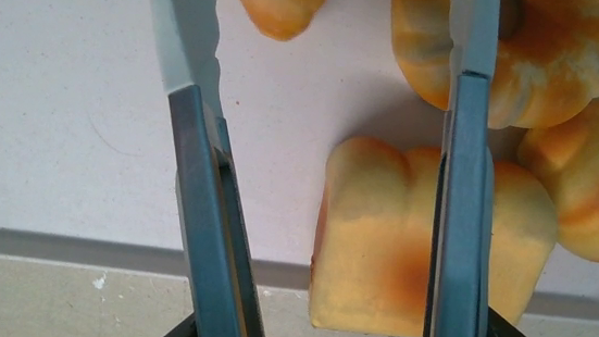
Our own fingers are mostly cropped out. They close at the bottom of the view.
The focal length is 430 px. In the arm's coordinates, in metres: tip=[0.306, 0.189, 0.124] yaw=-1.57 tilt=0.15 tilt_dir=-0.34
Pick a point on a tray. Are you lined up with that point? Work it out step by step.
Tray: pixel (80, 152)
Spot straight below the gripper: (334, 203)
Error right in the picture ≈ -0.116 m
Error up in the picture ≈ 0.009 m
Picture right, in the arm's axes = (cos(yaw), sin(yaw)) = (cos(-1.57), sin(-1.57)) = (0.001, -1.000)
Picture up, in the arm's axes = (-sin(yaw), cos(yaw)) = (1.000, 0.001)
Move = error right · picture right + error up · picture up = -0.116 · (0.001, -1.000) + 0.009 · (1.000, 0.001) = (0.009, 0.116) m
New position = tip + move = (0.306, 0.189) + (0.009, 0.116) = (0.315, 0.305) m
Distance to move = √(0.009² + 0.116²) = 0.116 m
Lined up (within 0.02 m)? 0.116 ≥ 0.02, so no
